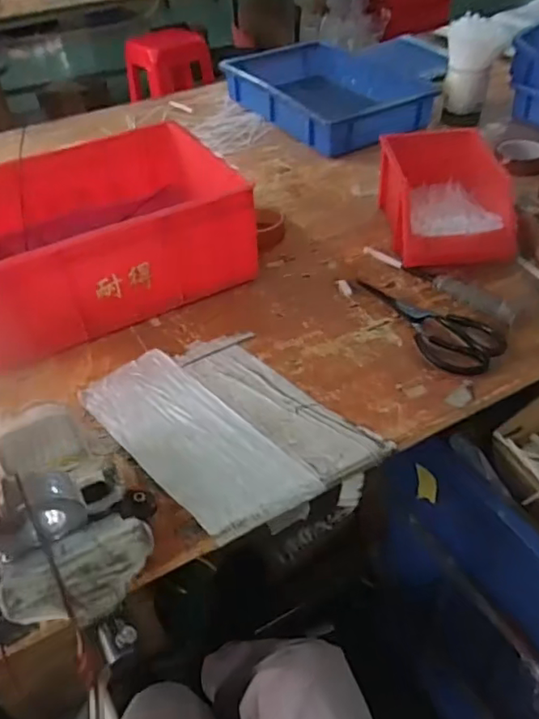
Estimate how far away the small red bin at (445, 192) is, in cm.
88.5
